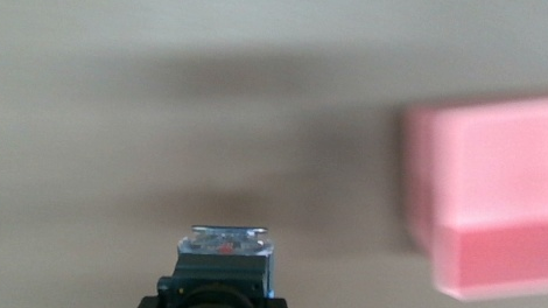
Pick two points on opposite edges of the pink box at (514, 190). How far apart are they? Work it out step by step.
Real span ~ 12.5 cm
Edge pixels: (506, 102), (524, 294)
Span in pixels = sqrt((524 - 506)**2 + (294 - 102)**2) = 193 px
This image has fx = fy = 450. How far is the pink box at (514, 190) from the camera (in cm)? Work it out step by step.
Depth = focal length * real span / span in pixels = 450 * 12.5 / 193 = 29.1 cm
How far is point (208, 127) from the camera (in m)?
0.305
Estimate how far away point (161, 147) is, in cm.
30.8
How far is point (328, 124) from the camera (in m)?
0.307
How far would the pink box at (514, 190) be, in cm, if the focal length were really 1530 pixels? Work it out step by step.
Depth = focal length * real span / span in pixels = 1530 * 12.5 / 193 = 99.1 cm
